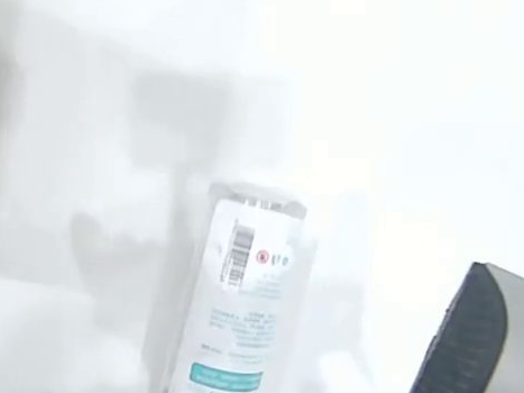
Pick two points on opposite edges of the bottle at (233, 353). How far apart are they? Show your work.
Real size ≈ 3.6 cm
Edges: (179, 339), (268, 362)
Size in pixels = sqrt((268 - 179)^2 + (362 - 339)^2) = 92 px
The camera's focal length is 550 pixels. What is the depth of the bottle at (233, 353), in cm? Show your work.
Distance from the camera = focal length * real size / size in pixels = 550 * 3.6 / 92 = 21.5 cm
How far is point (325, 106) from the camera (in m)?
0.229
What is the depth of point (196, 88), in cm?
23.5
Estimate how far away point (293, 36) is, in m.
0.228
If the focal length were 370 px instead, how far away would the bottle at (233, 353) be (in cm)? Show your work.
Distance from the camera = focal length * real size / size in pixels = 370 * 3.6 / 92 = 14.5 cm
